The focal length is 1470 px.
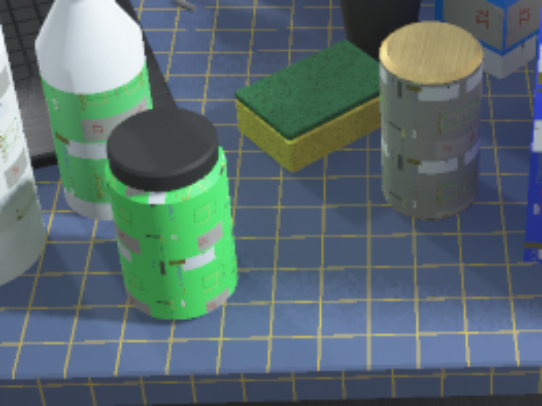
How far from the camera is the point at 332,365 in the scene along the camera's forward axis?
89.7cm

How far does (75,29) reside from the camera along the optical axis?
3.030ft

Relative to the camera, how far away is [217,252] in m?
0.91

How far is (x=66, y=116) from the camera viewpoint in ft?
3.14

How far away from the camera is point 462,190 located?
0.97 meters
